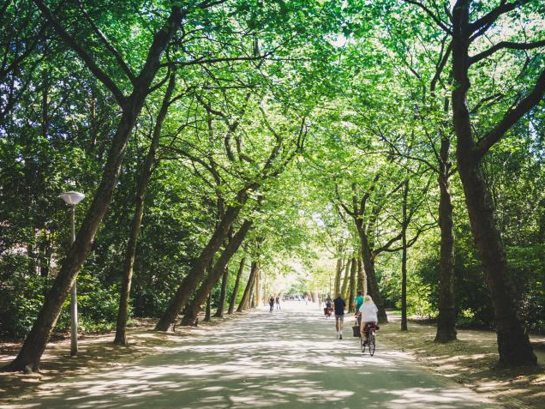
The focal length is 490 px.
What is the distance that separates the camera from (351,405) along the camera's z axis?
7167 millimetres

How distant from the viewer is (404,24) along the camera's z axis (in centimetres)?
1465

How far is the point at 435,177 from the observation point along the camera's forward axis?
2286 centimetres

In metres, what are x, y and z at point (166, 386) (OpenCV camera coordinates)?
(-1.93, 3.32, 8.95)

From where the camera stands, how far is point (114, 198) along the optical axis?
2287 centimetres

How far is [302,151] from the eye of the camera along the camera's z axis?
19.9 m

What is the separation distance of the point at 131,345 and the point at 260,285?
5942 cm

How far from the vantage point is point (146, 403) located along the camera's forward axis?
749 cm

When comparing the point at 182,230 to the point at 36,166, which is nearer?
the point at 36,166

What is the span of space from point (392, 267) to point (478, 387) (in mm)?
33067

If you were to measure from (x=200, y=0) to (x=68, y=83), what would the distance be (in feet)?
37.4

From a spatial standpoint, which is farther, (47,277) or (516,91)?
(47,277)

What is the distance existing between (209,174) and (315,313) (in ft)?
90.5

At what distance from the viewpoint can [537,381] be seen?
29.5 feet

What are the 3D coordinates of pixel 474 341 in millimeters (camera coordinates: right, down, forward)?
(6925, 4699, 16426)

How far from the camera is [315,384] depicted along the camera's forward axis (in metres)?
8.98

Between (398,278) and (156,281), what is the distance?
18.3 meters

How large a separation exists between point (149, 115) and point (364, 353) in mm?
14582

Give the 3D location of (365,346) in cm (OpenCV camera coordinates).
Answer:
(299, 457, 1551)

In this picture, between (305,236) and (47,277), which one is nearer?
(47,277)

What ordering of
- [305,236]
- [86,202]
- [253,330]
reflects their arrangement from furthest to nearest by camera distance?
1. [305,236]
2. [253,330]
3. [86,202]

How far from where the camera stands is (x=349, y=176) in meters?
21.9

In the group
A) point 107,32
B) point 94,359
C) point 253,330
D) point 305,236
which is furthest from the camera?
point 305,236
